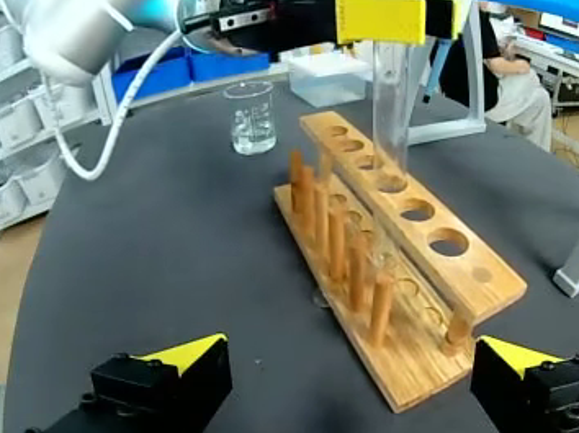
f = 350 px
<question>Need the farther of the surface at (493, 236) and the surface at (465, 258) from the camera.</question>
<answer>The surface at (493, 236).</answer>
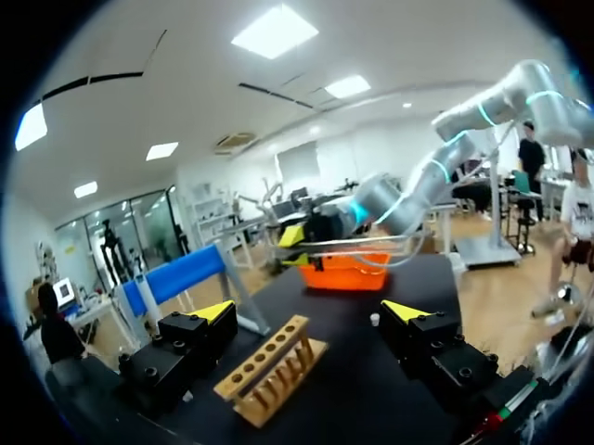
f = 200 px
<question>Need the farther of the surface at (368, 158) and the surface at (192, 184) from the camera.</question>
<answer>The surface at (368, 158).</answer>
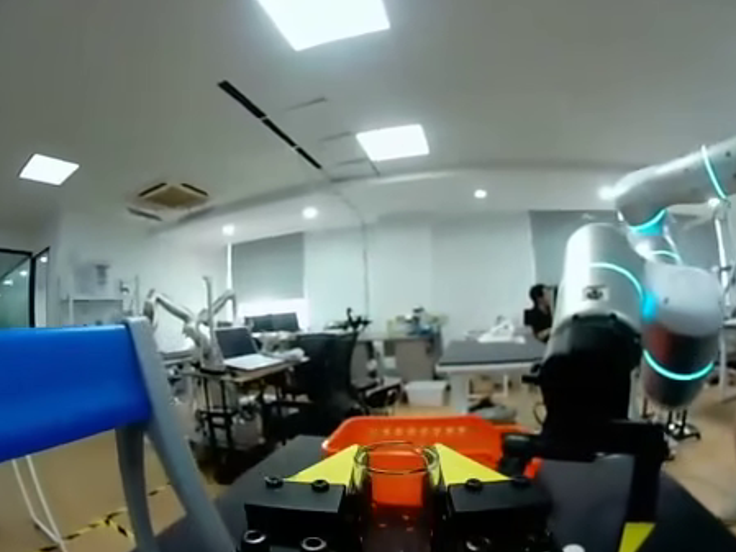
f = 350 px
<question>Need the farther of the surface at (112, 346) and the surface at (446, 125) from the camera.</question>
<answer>The surface at (446, 125).</answer>
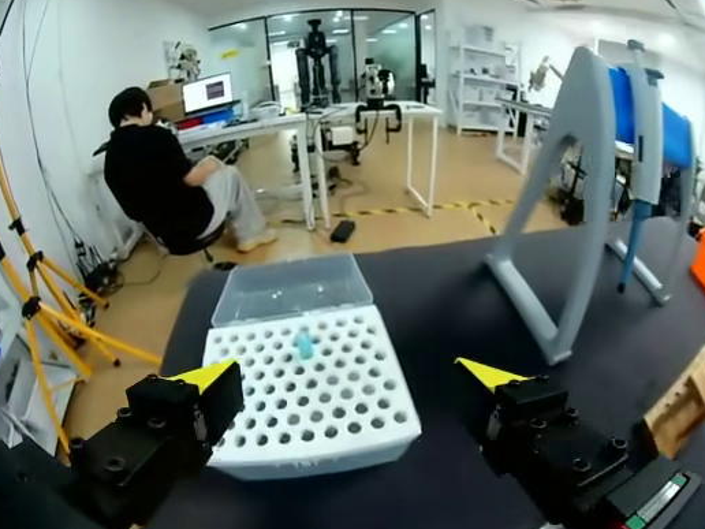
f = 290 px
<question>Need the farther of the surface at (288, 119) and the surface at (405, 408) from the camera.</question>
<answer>The surface at (288, 119).</answer>
